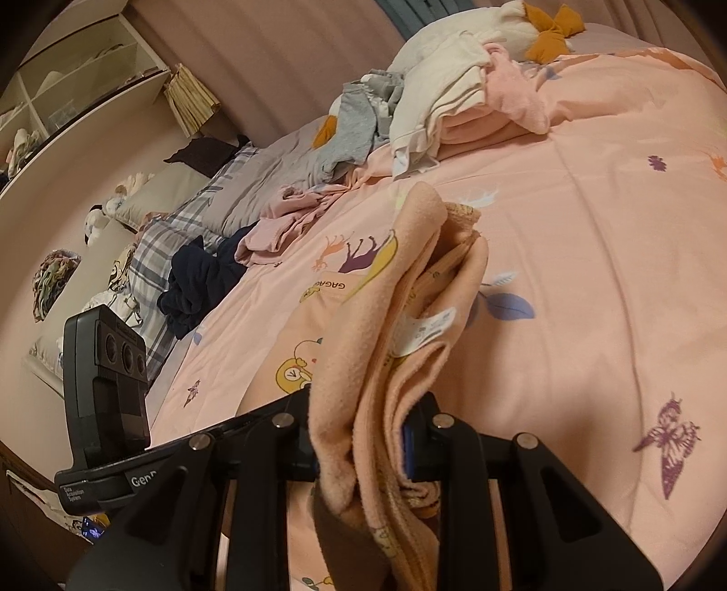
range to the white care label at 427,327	95 millimeters
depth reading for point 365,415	79 millimeters
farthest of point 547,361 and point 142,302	point 142,302
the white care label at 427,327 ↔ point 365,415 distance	37 millimeters
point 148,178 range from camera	954 millimeters
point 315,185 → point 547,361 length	577 millimeters
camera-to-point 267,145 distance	1344 millimeters
